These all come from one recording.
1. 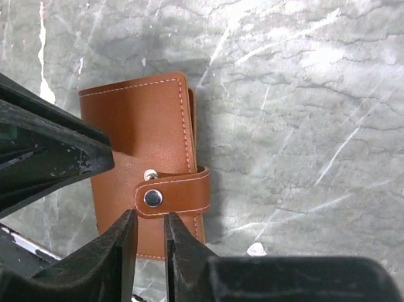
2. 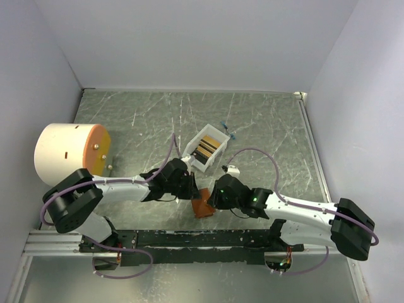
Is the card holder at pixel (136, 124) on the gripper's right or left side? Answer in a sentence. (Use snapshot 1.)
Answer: Pretty sure it's left.
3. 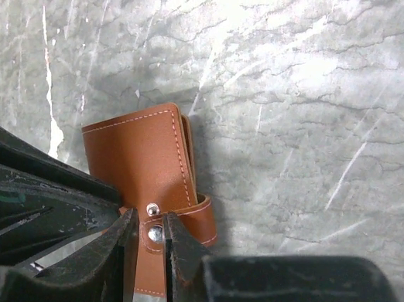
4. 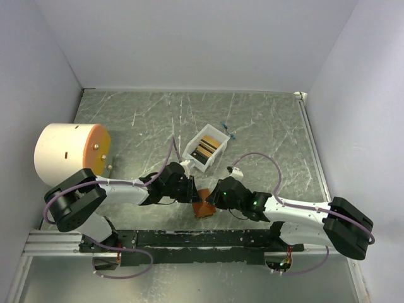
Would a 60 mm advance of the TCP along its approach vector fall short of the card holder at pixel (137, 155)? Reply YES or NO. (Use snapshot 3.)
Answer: NO
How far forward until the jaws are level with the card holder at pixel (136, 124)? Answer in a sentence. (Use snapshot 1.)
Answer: The card holder at pixel (136, 124) is 44 mm ahead.
